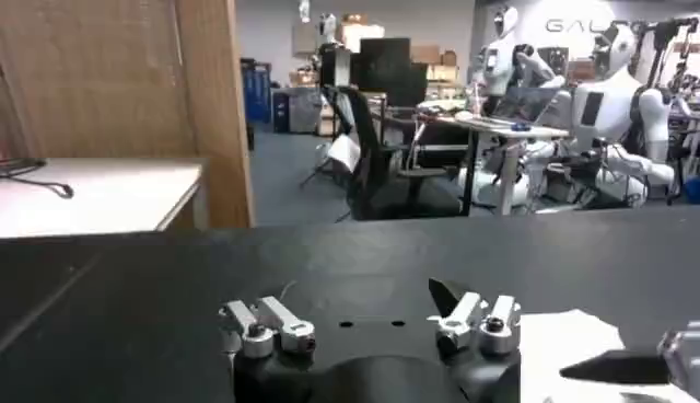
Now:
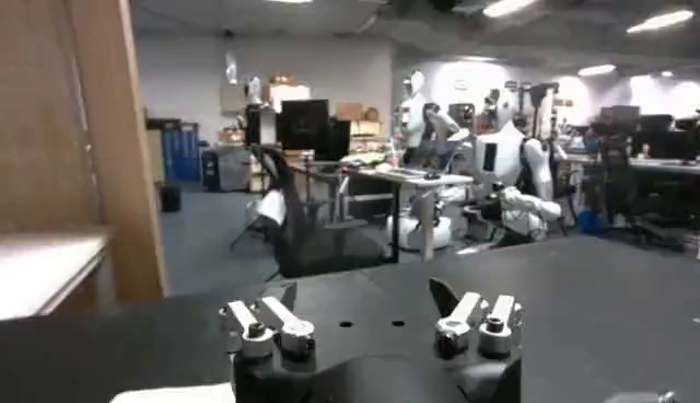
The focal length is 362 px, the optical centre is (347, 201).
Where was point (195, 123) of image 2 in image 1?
[267, 63]
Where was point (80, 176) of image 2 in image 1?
[177, 108]
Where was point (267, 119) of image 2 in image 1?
[342, 60]
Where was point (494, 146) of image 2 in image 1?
[600, 96]
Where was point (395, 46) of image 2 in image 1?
out of view
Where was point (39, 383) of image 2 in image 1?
[174, 289]
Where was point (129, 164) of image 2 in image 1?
[223, 97]
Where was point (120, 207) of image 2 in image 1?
[213, 139]
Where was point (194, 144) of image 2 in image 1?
[266, 84]
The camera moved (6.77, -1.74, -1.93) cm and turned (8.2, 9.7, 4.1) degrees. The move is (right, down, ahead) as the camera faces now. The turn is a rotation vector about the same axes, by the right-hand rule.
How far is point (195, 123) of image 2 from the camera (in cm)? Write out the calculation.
Match in image 1: (267, 63)
Lens distortion: small
Without the rotation = (267, 63) rotated by (-8.2, -9.7, -4.1) degrees = (196, 122)
Shift in x = 196 - 195 = 1 px, too small to triangulate
Depth by eye ≈ 649.9 cm
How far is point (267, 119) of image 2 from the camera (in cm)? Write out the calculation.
Match in image 1: (342, 60)
Lens distortion: small
Without the rotation = (342, 60) rotated by (-8.2, -9.7, -4.1) degrees = (273, 118)
Shift in x = 273 - 267 = 6 px, too small to triangulate
Depth by eye ≈ 347.8 cm
